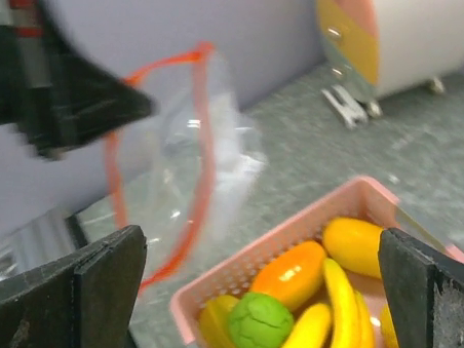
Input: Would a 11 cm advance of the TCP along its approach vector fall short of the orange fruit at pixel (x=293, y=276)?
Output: yep
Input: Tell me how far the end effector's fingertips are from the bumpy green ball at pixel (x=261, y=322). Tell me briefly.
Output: Right now, the bumpy green ball at pixel (x=261, y=322) is 11.2 in from the gripper tips.
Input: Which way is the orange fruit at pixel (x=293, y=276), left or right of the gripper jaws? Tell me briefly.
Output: To reach the orange fruit at pixel (x=293, y=276), the hand has to go right.
